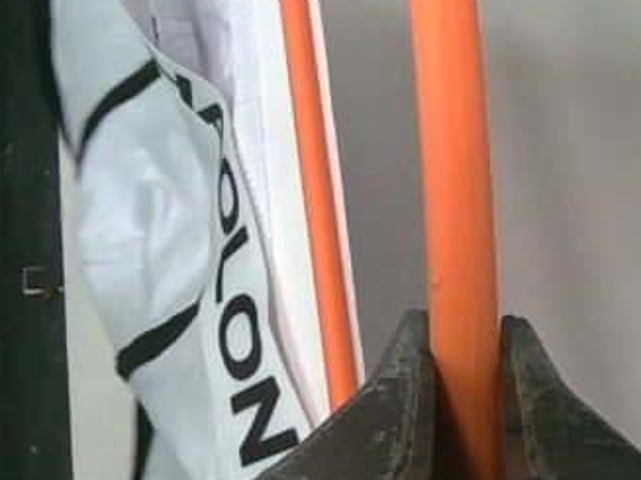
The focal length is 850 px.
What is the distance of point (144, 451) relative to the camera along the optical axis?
15.97 inches

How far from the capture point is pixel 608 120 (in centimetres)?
54.5

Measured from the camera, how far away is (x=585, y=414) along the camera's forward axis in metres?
0.10

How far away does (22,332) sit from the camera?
1.372 feet

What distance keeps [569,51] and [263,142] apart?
0.41m

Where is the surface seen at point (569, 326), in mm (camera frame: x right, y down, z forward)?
(145, 50, 476)

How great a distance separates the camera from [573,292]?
0.48 metres

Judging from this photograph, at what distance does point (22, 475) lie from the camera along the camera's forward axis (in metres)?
0.39

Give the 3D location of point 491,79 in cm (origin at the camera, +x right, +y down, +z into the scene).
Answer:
(11.1, -10.4, 53.7)

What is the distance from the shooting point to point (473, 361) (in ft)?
0.35

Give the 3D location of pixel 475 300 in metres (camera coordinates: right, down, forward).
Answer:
(0.020, 0.008, 0.108)

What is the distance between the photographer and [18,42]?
477 millimetres

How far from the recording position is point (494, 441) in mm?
89
